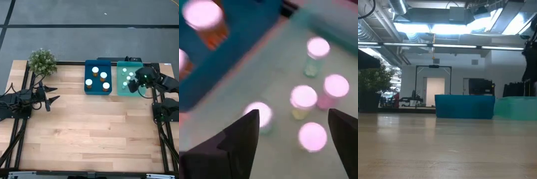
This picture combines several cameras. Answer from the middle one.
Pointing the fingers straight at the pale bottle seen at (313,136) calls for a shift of 0.023m right and 0.045m down.
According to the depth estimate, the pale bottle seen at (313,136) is 0.162m from the camera.
